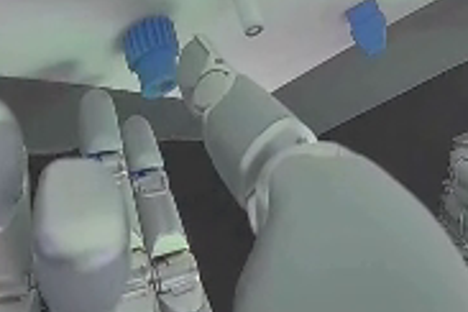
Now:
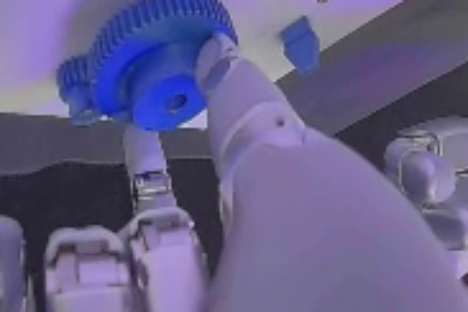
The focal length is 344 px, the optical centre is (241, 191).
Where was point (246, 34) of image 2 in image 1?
[313, 13]
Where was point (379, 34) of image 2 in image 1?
[425, 20]
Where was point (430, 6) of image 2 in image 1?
out of view
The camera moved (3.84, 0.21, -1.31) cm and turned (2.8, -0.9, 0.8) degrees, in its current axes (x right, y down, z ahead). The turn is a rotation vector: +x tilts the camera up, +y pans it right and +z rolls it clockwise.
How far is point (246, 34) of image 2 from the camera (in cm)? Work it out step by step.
Match in image 1: (313, 13)
Lens distortion: too large to triangulate
Depth by eye ≈ 18.6 cm
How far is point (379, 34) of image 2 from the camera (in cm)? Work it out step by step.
Match in image 1: (425, 20)
Lens distortion: too large to triangulate
Depth by eye ≈ 26.3 cm
